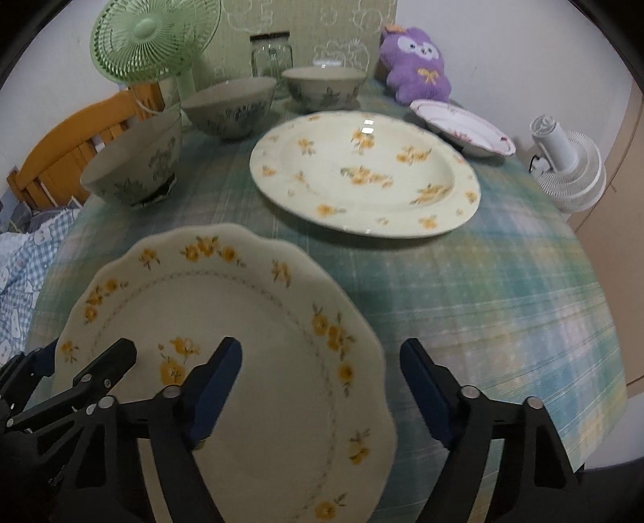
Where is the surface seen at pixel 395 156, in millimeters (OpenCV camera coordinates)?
(80, -128, 236)

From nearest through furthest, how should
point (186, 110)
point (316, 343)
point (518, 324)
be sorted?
point (316, 343) → point (518, 324) → point (186, 110)

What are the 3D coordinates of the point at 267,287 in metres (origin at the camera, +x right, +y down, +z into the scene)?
(-0.030, 0.006, 0.136)

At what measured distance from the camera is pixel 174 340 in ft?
0.430

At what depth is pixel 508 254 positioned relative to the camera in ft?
0.584

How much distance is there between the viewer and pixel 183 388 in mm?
70

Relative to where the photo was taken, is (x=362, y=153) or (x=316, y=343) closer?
(x=316, y=343)

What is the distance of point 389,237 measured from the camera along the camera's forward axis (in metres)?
0.185

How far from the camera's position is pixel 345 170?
8.71 inches

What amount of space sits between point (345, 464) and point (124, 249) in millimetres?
245

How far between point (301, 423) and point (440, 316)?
109 mm

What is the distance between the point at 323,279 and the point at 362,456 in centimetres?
8.5

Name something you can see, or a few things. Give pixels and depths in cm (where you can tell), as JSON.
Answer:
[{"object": "small pink-rimmed plate", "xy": [462, 124], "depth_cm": 31.7}, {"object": "larger round yellow-flowered plate", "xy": [366, 172], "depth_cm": 22.1}, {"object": "white fan", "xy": [568, 169]}, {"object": "green fan", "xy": [157, 44]}, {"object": "purple plush toy", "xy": [418, 68]}, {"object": "plaid tablecloth", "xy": [483, 281], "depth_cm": 16.3}]

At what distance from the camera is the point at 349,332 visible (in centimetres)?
11.1

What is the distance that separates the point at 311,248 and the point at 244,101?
18.8 cm

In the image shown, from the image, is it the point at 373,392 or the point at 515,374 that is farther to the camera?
the point at 515,374

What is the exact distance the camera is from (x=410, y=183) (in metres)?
0.211

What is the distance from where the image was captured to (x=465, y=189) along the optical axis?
0.173 meters
